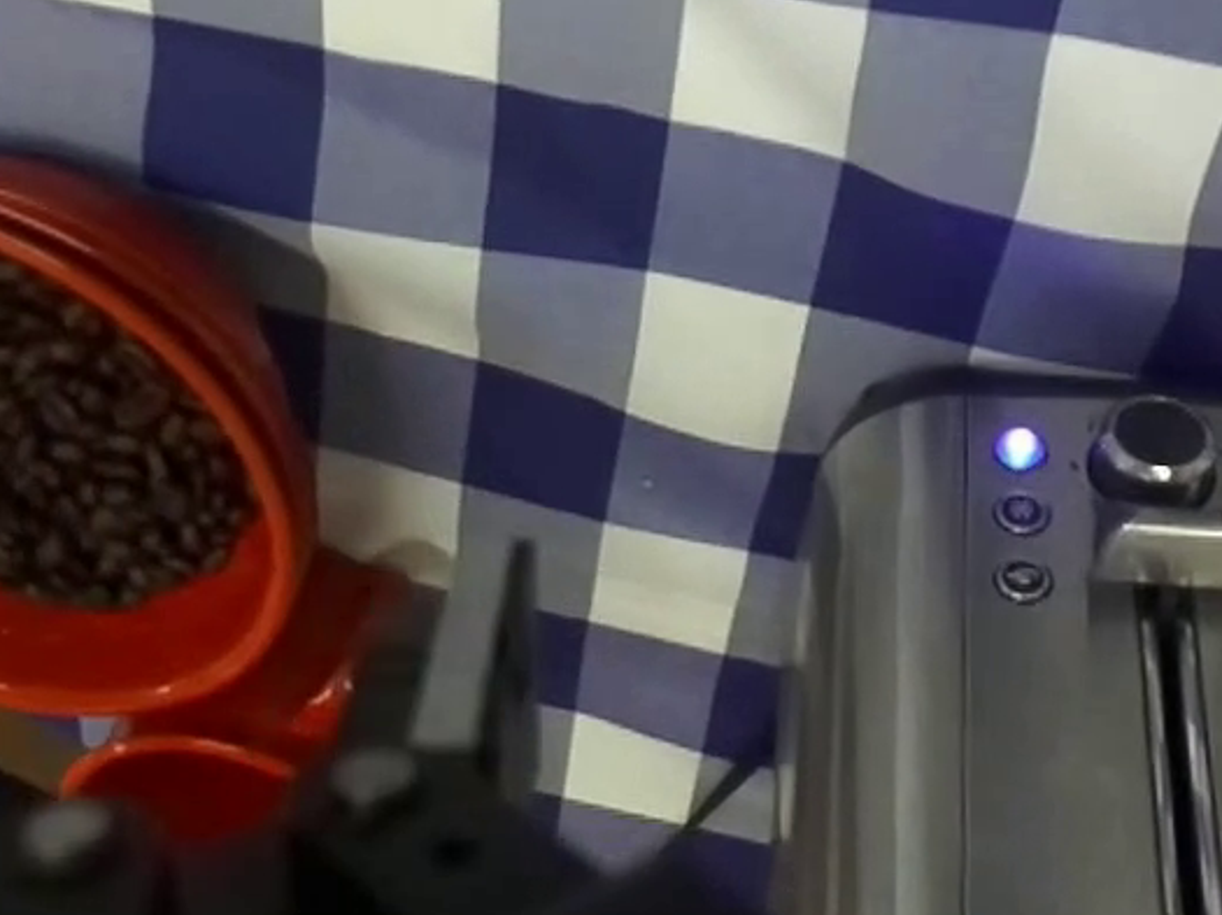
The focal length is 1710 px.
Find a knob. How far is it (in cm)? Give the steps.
Location: (1157, 448)
Opposite edges: (1091, 442), (1216, 458)
Apparent size = sqrt((1216 - 1091)**2 + (458 - 442)**2) = 126 px
Real size ~ 2.6 cm
Depth = focal length * real size / apparent size = 1710 * 2.6 / 126 = 35.3 cm
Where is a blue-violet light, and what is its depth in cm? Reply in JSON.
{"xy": [1020, 448], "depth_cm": 37.8}
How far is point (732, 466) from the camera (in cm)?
44.5
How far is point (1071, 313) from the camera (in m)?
0.397
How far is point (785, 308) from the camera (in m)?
0.410
